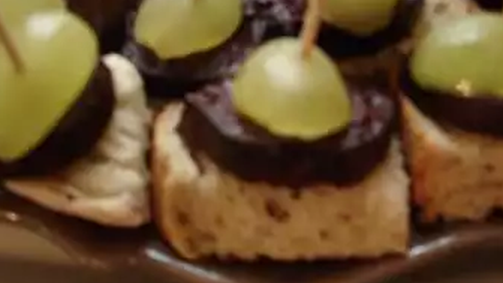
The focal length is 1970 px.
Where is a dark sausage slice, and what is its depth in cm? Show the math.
Position in the image: (286, 153)
Edges: (180, 134), (389, 144)
Span in the image = sqrt((389 - 180)^2 + (144 - 134)^2) = 209 px
Actual span ≈ 3.5 cm
Distance = focal length * actual span / span in the image = 1970 * 3.5 / 209 = 33.0 cm
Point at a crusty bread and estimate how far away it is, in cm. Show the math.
Position in the image: (270, 208)
Edges: (156, 193), (407, 226)
Span in the image = sqrt((407 - 156)^2 + (226 - 193)^2) = 253 px
Actual span ≈ 4.3 cm
Distance = focal length * actual span / span in the image = 1970 * 4.3 / 253 = 33.5 cm
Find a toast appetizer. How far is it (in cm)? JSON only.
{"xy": [285, 154], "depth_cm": 32.5}
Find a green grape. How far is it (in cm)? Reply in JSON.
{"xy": [32, 90], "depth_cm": 32.5}
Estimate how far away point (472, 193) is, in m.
0.344
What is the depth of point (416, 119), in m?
0.344
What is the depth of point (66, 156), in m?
0.331
